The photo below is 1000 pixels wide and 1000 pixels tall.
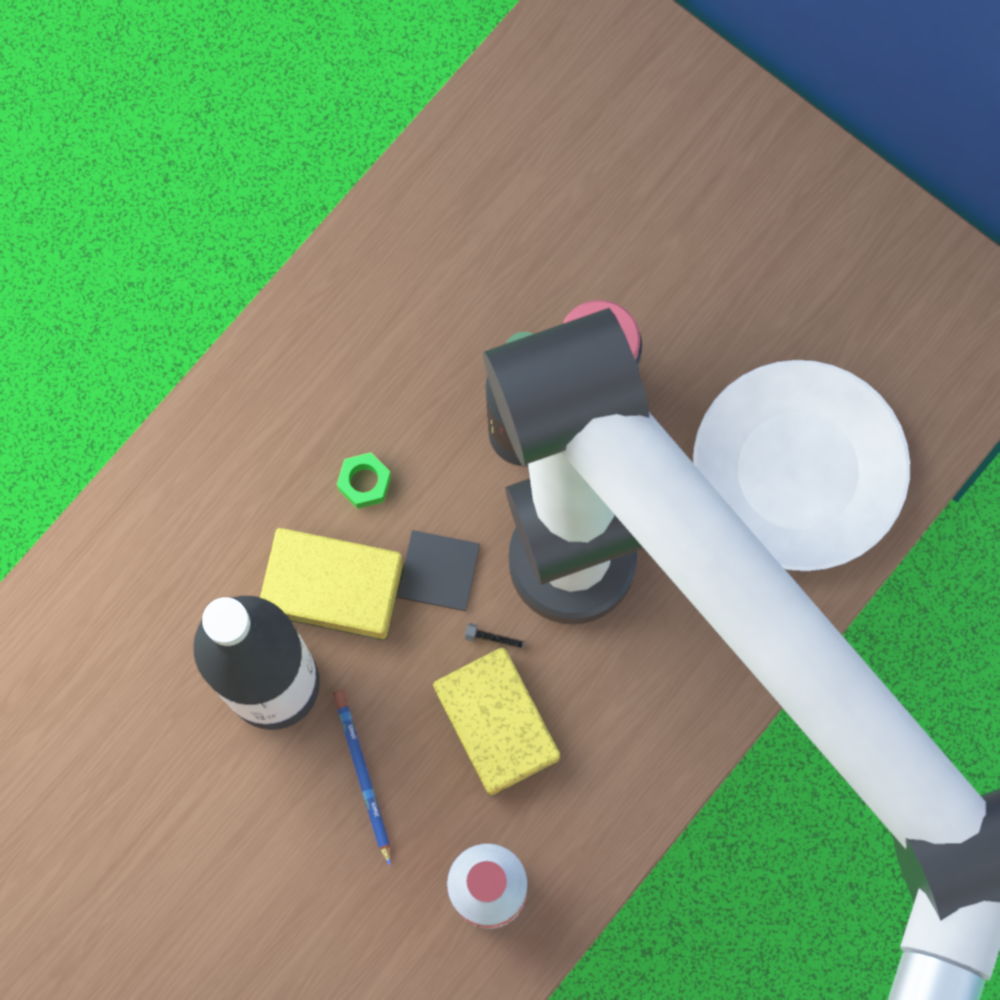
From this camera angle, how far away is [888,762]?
144.8cm

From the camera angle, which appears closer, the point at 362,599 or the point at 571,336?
the point at 571,336

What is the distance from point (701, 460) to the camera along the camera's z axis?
1840 millimetres

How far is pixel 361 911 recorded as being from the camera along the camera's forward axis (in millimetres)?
1785

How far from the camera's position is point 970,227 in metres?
1.906

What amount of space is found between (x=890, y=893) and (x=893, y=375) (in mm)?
805

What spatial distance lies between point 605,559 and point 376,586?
0.745ft

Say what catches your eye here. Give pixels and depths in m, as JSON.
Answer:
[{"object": "bolt", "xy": [492, 637], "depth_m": 1.822}]

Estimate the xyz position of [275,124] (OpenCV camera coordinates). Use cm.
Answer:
(-26.6, -44.5, 267.9)

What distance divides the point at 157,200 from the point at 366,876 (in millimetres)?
1125

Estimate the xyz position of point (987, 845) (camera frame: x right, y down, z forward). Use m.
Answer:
(0.313, 0.222, 1.451)

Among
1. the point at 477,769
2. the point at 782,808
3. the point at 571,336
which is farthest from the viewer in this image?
the point at 782,808

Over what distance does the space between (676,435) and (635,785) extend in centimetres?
29.1

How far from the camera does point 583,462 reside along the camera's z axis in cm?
143.8

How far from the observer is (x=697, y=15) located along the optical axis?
1.970 metres

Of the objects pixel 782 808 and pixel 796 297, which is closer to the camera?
pixel 796 297

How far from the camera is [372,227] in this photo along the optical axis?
6.271 feet

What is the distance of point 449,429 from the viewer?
187.1cm
